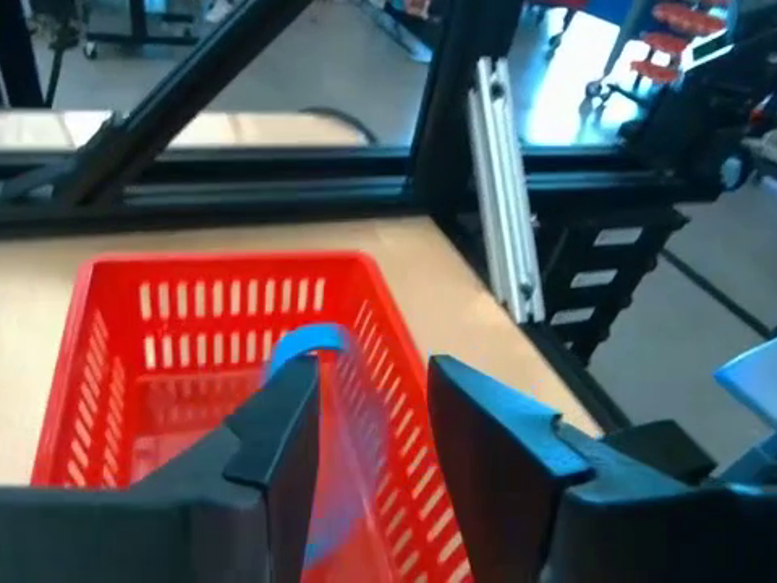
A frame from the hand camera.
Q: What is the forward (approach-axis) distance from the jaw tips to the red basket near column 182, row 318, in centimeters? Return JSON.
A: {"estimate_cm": 10.1}
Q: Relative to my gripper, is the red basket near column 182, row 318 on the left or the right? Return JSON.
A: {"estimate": "left"}
